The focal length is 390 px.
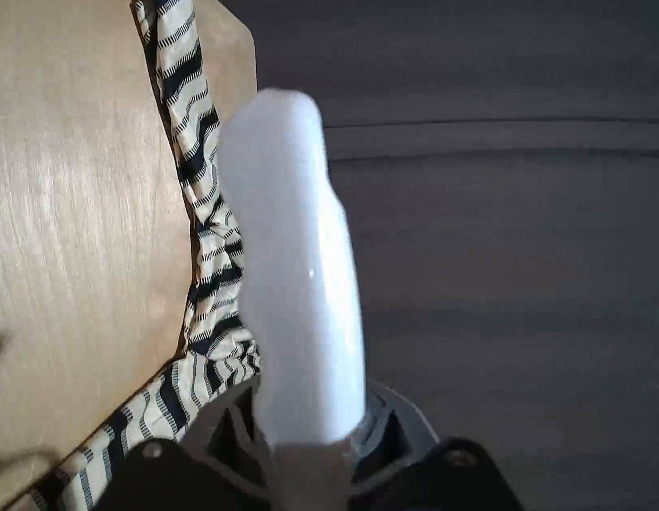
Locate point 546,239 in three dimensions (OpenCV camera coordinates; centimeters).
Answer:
(56.2, -4.2, 98.4)

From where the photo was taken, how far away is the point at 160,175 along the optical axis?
0.894ft

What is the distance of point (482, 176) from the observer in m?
0.98

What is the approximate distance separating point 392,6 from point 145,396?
1.02 metres

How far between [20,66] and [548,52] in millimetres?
1070

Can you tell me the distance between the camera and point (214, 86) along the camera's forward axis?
35.4cm

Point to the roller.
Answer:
[300, 270]

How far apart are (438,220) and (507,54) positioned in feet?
1.42

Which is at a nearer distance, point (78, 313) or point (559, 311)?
point (78, 313)

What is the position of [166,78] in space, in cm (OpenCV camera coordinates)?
(-11.2, -12.2, 25.7)

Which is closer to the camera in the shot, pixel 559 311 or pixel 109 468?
pixel 109 468

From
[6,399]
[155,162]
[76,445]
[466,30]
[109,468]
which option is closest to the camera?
[6,399]

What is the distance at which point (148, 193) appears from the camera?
26.0cm

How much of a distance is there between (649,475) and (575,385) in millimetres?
452

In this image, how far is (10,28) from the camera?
149 mm

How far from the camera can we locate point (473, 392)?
1.09 m

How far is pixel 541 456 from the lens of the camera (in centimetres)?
107.7

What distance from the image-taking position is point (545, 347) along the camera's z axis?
1033 mm
